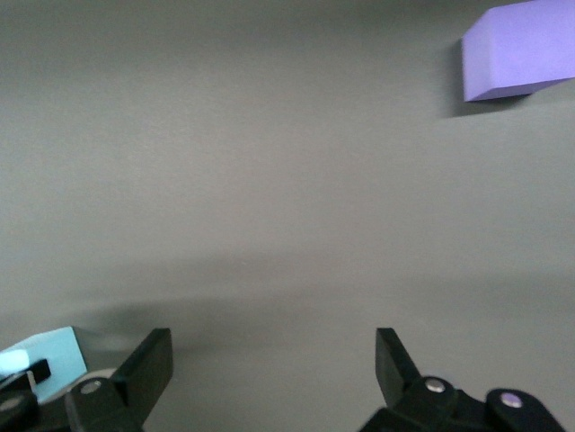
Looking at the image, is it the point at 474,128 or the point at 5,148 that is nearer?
the point at 474,128

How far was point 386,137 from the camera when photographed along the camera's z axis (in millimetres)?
341

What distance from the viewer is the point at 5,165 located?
0.405 metres

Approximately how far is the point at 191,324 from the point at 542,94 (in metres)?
0.428

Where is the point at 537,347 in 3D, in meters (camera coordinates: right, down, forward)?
(0.252, 0.133, 0.351)

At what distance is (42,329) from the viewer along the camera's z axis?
432 millimetres

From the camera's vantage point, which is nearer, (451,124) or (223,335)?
(451,124)

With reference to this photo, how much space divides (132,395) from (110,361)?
14.55 inches

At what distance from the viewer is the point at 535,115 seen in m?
0.320

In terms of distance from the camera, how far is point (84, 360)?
0.430m

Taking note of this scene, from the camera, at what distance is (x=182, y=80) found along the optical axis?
1.186ft

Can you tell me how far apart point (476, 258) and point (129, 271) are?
37.8 centimetres

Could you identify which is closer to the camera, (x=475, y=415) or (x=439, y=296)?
(x=475, y=415)

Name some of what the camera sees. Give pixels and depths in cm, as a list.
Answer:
- blue block (46, 355): 38.6 cm
- purple block (521, 49): 26.6 cm

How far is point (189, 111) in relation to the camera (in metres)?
0.365

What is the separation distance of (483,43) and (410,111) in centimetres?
7.9

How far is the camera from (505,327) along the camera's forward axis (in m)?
0.352

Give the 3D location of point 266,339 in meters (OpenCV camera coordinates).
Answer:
(-0.026, 0.138, 0.391)
